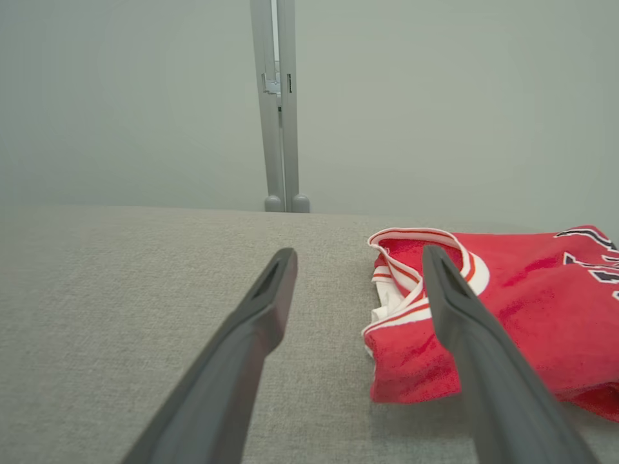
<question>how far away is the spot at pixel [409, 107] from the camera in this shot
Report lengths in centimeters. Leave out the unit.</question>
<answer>58.1</answer>
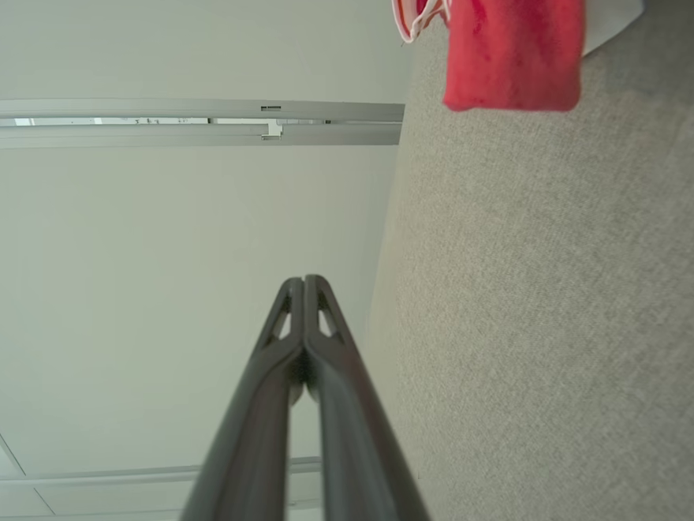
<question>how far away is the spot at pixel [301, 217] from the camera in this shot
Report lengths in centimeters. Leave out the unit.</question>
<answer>71.2</answer>
